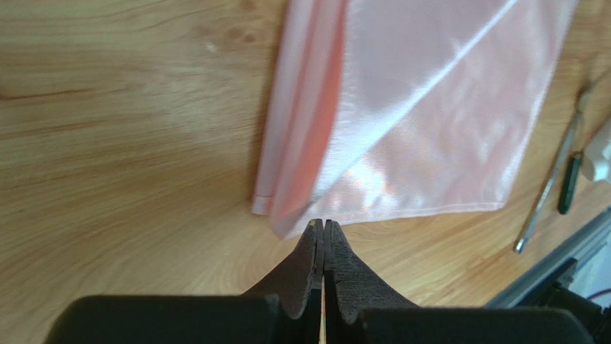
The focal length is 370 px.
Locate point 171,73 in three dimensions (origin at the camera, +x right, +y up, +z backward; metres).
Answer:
(-0.044, 0.032, -0.124)

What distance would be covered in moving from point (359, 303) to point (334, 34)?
0.118 m

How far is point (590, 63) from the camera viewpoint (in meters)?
0.338

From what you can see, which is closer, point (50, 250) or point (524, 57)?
point (50, 250)

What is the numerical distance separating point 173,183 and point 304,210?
5.8cm

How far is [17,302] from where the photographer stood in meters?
0.119

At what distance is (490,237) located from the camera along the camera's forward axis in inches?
12.99

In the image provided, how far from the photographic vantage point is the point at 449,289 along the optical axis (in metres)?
0.313

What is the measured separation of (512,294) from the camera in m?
0.422

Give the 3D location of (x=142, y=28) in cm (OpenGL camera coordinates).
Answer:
(-4.9, 4.3, -11.6)

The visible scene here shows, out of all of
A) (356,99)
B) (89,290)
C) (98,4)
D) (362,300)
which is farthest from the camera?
(356,99)

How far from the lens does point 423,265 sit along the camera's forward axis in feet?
0.886

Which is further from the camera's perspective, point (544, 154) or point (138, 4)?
point (544, 154)

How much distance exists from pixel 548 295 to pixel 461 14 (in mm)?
457

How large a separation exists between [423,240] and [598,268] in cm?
69.4

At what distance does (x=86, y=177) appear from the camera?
4.70 inches

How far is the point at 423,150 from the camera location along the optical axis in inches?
8.68

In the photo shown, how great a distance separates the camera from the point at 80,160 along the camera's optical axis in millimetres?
117

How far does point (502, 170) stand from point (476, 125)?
0.068 m

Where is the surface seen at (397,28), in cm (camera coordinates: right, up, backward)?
(4.4, 6.8, -17.5)

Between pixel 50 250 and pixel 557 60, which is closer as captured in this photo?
pixel 50 250

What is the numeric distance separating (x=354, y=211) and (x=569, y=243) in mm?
515

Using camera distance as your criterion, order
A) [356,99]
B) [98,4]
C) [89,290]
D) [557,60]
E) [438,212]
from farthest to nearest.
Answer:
[557,60]
[438,212]
[356,99]
[89,290]
[98,4]
